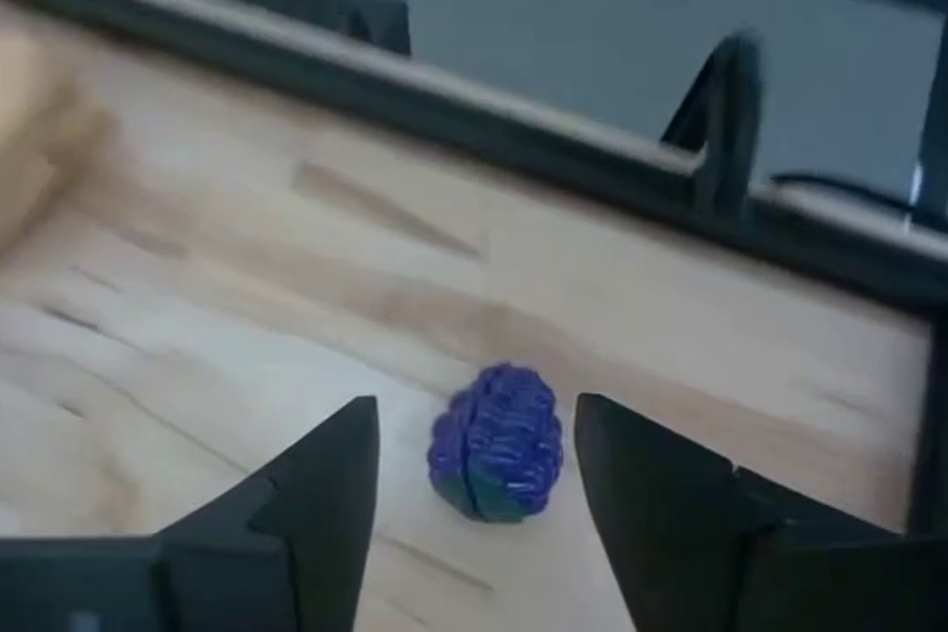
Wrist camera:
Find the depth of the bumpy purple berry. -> Estimated at 19.3 cm.
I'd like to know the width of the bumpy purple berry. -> Best guess: 4.6 cm.
